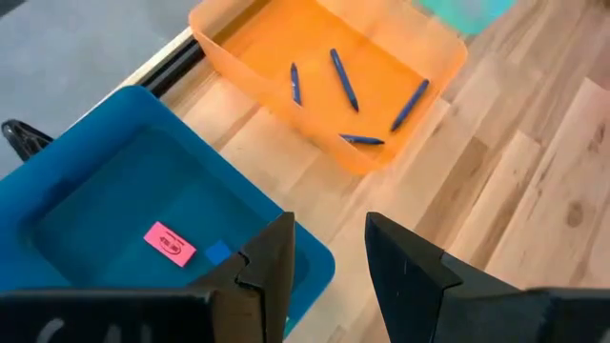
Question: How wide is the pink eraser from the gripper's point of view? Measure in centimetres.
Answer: Around 2.2 cm.

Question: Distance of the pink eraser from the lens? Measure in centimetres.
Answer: Around 30.0 cm.

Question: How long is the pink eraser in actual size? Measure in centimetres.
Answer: Around 5.1 cm.

